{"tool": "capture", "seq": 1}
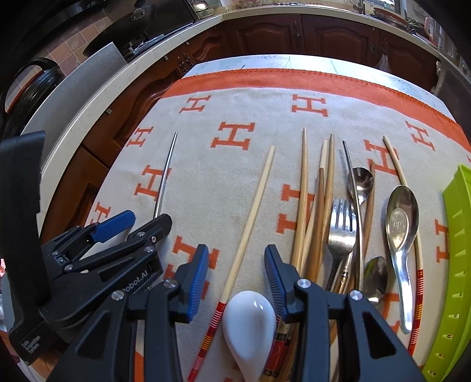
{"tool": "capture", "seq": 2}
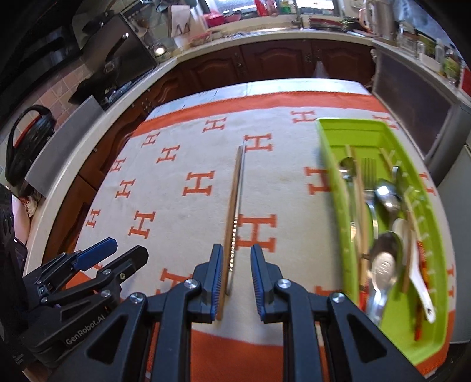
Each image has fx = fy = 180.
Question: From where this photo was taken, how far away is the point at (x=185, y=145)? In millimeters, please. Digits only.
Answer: 323

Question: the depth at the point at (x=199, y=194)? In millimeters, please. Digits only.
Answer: 248

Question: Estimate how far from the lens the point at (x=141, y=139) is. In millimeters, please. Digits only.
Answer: 403

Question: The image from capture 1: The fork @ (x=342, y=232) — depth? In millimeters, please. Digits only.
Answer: 112

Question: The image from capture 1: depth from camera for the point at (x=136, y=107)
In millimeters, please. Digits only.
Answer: 343

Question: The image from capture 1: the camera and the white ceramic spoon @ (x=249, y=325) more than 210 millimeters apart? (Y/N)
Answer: N

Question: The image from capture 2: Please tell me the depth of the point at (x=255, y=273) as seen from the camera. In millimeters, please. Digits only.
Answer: 94

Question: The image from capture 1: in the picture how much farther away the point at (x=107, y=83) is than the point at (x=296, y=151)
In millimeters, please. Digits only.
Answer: 78

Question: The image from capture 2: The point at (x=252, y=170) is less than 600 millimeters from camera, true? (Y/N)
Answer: Y

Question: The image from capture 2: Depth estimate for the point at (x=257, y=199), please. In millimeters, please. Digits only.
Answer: 219

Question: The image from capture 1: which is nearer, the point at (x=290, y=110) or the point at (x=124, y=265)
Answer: point at (x=124, y=265)

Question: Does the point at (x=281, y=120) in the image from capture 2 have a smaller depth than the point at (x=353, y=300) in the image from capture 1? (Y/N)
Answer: N

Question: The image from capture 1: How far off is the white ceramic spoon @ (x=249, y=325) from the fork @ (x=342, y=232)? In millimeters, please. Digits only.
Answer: 93

